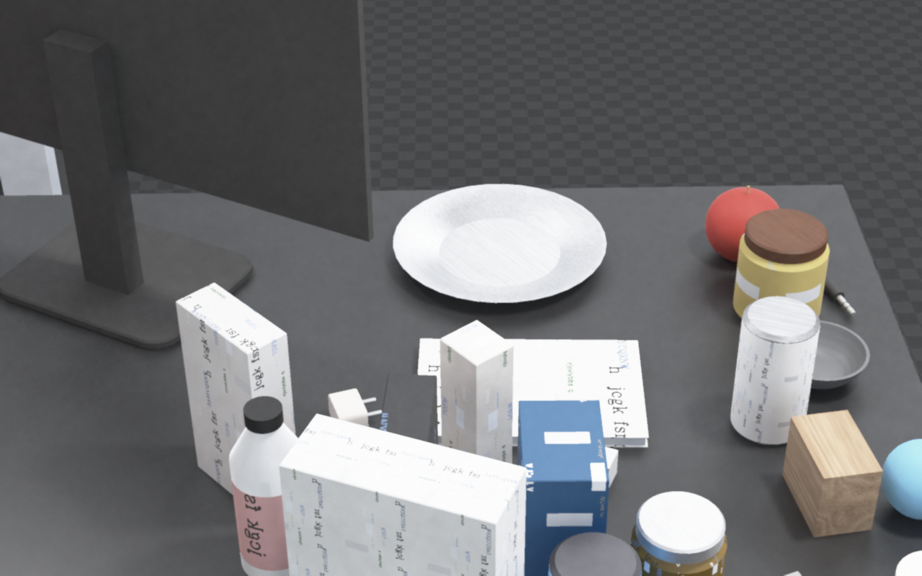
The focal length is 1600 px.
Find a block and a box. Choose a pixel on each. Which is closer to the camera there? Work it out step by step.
Block: at (832, 473), depth ≈ 129.4 cm
Box: at (561, 474), depth ≈ 116.0 cm
Comparison: 116.0 < 129.4
Closer: box
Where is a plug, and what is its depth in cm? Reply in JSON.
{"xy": [837, 295], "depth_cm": 159.2}
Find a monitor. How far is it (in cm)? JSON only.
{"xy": [184, 123], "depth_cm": 147.0}
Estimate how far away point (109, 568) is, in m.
1.303
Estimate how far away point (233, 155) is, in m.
1.461
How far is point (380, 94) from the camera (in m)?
3.859
